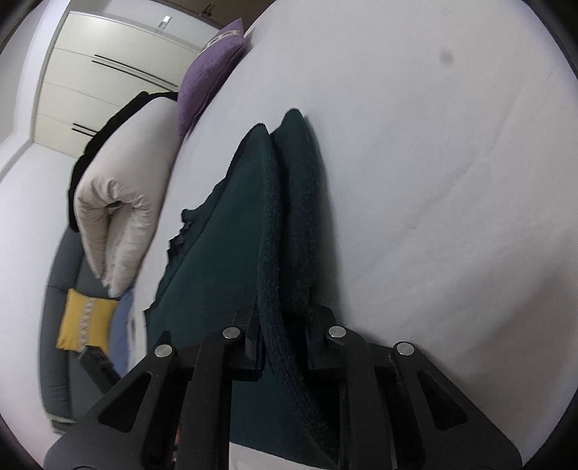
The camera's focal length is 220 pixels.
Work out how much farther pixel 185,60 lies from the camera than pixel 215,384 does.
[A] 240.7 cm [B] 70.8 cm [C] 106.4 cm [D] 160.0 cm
D
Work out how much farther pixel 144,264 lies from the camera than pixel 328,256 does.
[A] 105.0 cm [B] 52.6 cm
B
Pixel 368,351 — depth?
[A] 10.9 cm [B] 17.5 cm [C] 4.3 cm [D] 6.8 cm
D
